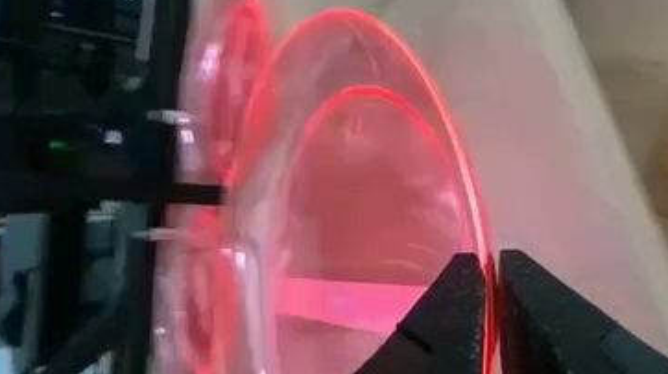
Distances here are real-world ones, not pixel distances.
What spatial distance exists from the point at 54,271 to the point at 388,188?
0.832m

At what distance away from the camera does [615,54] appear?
168mm

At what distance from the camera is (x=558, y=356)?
0.210ft

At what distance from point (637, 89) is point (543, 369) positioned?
4.83 inches

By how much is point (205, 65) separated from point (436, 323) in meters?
0.464

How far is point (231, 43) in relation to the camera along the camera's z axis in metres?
0.458

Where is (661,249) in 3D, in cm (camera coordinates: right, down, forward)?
(6.7, 1.3, 11.4)

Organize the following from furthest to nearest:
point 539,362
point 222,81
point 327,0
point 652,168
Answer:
point 222,81
point 327,0
point 652,168
point 539,362

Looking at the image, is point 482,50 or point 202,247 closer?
point 482,50

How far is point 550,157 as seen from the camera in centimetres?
13.3

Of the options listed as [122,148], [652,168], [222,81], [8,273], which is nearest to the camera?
[652,168]

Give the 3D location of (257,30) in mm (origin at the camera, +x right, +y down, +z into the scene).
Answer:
(-50, -107, 418)

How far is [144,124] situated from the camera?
554 mm

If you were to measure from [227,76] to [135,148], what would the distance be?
0.141 meters

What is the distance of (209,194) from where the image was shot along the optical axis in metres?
0.480

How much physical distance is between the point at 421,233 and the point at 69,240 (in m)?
0.830

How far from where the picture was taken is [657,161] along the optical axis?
0.155 m

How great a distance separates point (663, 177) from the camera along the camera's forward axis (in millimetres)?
153

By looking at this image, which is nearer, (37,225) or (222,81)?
(222,81)

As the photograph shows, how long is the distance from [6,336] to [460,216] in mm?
963

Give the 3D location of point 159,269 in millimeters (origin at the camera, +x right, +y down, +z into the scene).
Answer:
(-157, 76, 584)

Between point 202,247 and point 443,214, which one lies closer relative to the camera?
point 443,214

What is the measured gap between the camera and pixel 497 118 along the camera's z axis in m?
0.148
